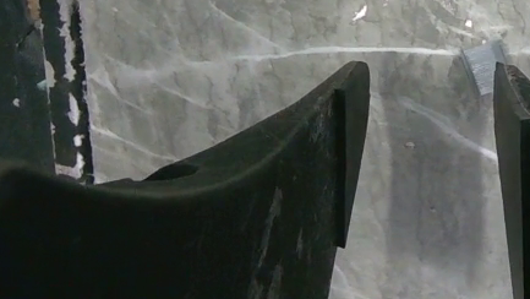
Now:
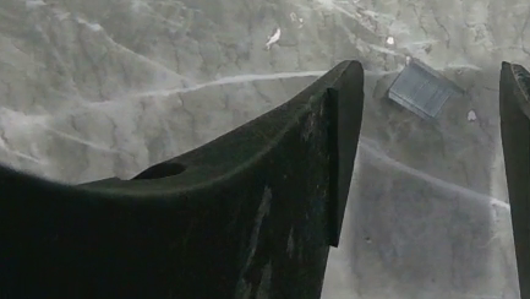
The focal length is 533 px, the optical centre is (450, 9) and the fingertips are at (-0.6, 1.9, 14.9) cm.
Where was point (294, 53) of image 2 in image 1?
[378, 29]
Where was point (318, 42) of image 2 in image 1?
[401, 20]
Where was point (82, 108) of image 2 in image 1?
[184, 66]
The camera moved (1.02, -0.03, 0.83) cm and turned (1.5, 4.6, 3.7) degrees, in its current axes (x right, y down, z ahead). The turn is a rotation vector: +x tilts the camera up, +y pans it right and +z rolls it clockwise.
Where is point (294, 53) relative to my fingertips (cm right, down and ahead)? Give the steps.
Match in image 1: (378, 29)
Lens distortion: small
Corrected for the turn = (378, 29) rotated by (-1.5, -4.6, -3.7) degrees = (336, 49)
Parallax in x = 336 − 294 = 42 px
Pixels from centre = 336 − 450 = -114 px
Depth = (focal length × move right − pixels from centre × move ahead) ÷ parallax = (533 × 1.02 − (-114) × 0.83) ÷ 42 = (543.66 − (-94.62)) ÷ 42 = 638.28 ÷ 42 = 15.2 cm
Right of the camera = (x − centre x) × depth ÷ focal length = (294 − 450) × 15.2 ÷ 533 = -4.4 cm
Down from the camera = (y − centre y) × depth ÷ focal length = (53 − 9) × 15.2 ÷ 533 = 1.3 cm
Offset = (right, down, depth) − fingertips = (-4.4, 1.3, 15.2) − (-0.6, 1.9, 14.9) = (-3.8, -0.6, 0.3) cm
If I closed now, would that point be between the fingertips? maybe
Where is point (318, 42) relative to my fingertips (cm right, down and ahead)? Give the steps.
Match in image 1: (401, 20)
Lens distortion: small
Corrected for the turn = (401, 20) rotated by (-1.5, -4.6, -3.7) degrees = (359, 39)
Parallax in x = 359 − 318 = 41 px
Pixels from centre = 359 − 450 = -91 px
Depth = (focal length × move right − pixels from centre × move ahead) ÷ parallax = (533 × 1.02 − (-91) × 0.83) ÷ 41 = (543.66 − (-75.53)) ÷ 41 = 619.19 ÷ 41 = 15.1 cm
Right of the camera = (x − centre x) × depth ÷ focal length = (318 − 450) × 15.1 ÷ 533 = -3.7 cm
Down from the camera = (y − centre y) × depth ÷ focal length = (42 − 9) × 15.1 ÷ 533 = 0.9 cm
Offset = (right, down, depth) − fingertips = (-3.7, 0.9, 15.1) − (-0.6, 1.9, 14.9) = (-3.1, -1.0, 0.2) cm
If I closed now, would that point be between the fingertips? maybe
